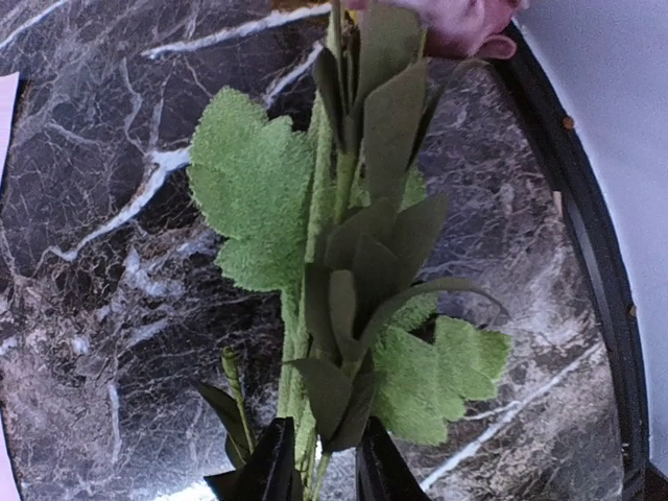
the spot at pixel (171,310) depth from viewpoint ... 11.7 centimeters.
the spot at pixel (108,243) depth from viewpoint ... 11.4 centimeters.
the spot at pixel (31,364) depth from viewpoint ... 11.4 centimeters.
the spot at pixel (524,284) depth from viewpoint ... 12.2 centimeters.
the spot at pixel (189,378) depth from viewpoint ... 11.8 centimeters.
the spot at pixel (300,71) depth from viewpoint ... 11.5 centimeters.
